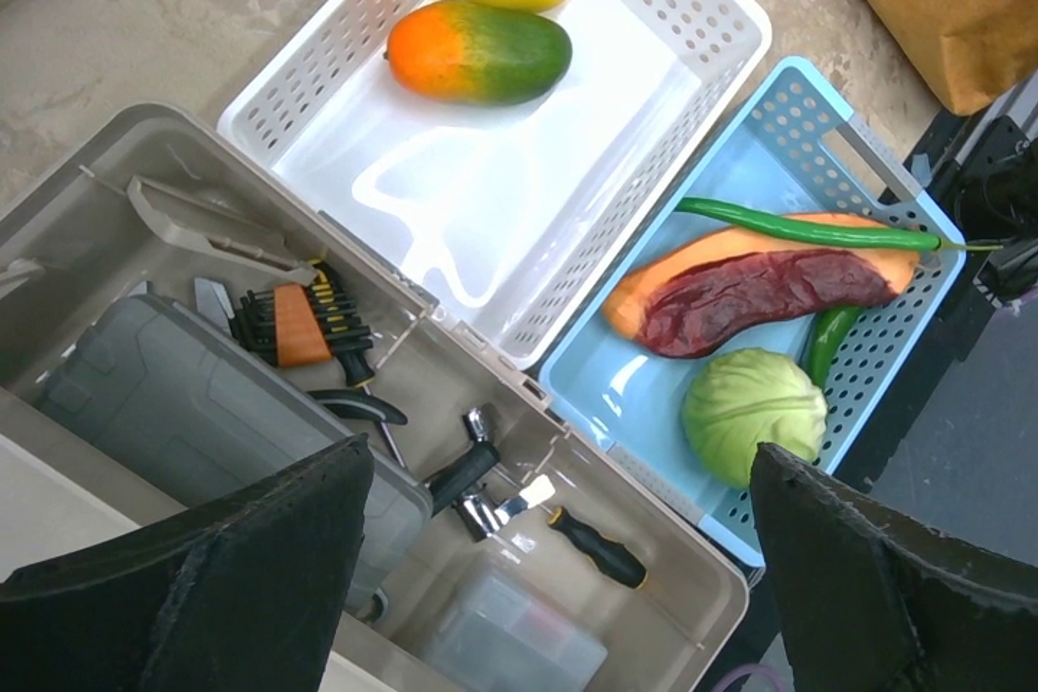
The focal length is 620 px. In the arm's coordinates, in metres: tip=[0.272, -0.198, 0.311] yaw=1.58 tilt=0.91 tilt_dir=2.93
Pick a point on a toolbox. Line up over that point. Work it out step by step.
Toolbox: pixel (69, 253)
Spot straight below the gripper: (463, 403)
Gap right in the picture: about -0.202 m
Gap up in the picture: about 0.078 m
Picture right, in the arm's axes = (cos(yaw), sin(yaw)) = (cos(1.58), sin(1.58)) = (-0.009, 1.000)
Picture up, in the arm's axes = (-sin(yaw), cos(yaw)) = (-1.000, -0.009)
Move = gap right * picture right + gap up * picture up = -0.202 * (-0.009, 1.000) + 0.078 * (-1.000, -0.009) = (-0.076, -0.203) m
New position = tip + move = (0.272, -0.198) + (-0.076, -0.203) = (0.196, -0.401) m
Length of the move = sqrt((-0.076)^2 + (-0.203)^2) = 0.217 m
Lined up to begin with (within 0.02 m)? 0.217 >= 0.02, so no
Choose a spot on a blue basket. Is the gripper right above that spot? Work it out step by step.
Blue basket: pixel (770, 166)
Spot straight below the gripper: (463, 403)
Gap right in the picture: about 0.244 m
Gap up in the picture: about 0.192 m
Picture right, in the arm's axes = (cos(yaw), sin(yaw)) = (cos(1.58), sin(1.58)) = (-0.009, 1.000)
Picture up, in the arm's axes = (-sin(yaw), cos(yaw)) = (-1.000, -0.009)
Move = gap right * picture right + gap up * picture up = 0.244 * (-0.009, 1.000) + 0.192 * (-1.000, -0.009) = (-0.194, 0.242) m
New position = tip + move = (0.272, -0.198) + (-0.194, 0.242) = (0.078, 0.044) m
Length of the move = sqrt((-0.194)^2 + 0.242^2) = 0.310 m
Lined up (within 0.02 m)? 0.310 >= 0.02, so no
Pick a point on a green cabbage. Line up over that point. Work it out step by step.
Green cabbage: pixel (753, 402)
Spot straight below the gripper: (463, 403)
Gap right in the picture: about 0.185 m
Gap up in the picture: about 0.001 m
Picture right, in the arm's axes = (cos(yaw), sin(yaw)) = (cos(1.58), sin(1.58)) = (-0.009, 1.000)
Picture up, in the arm's axes = (-sin(yaw), cos(yaw)) = (-1.000, -0.009)
Move = gap right * picture right + gap up * picture up = 0.185 * (-0.009, 1.000) + 0.001 * (-1.000, -0.009) = (-0.003, 0.185) m
New position = tip + move = (0.272, -0.198) + (-0.003, 0.185) = (0.269, -0.013) m
Length of the move = sqrt((-0.003)^2 + 0.185^2) = 0.185 m
Lined up to begin with (within 0.02 m)? 0.185 >= 0.02, so no
